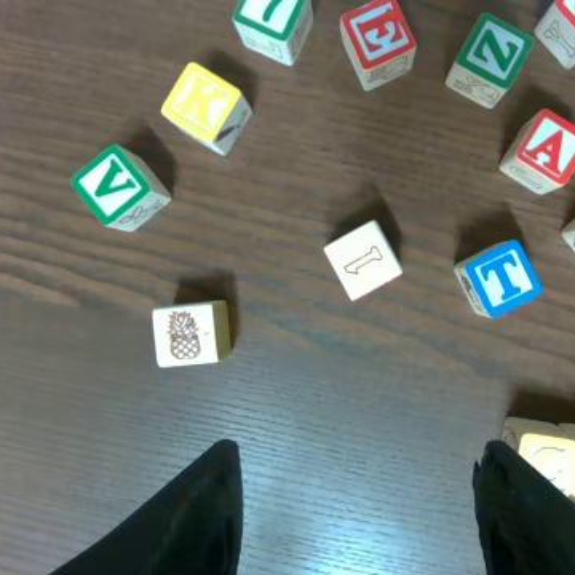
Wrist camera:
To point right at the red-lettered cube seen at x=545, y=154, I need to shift 9.5 centimetres right and 1.9 centimetres up.
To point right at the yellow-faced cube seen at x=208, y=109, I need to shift 7.1 centimetres left and 3.9 centimetres up.
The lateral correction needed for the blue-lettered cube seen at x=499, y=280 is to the right.
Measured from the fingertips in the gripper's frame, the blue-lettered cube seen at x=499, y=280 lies 7.2 centimetres right, 3.8 centimetres down and 16.3 centimetres forward.
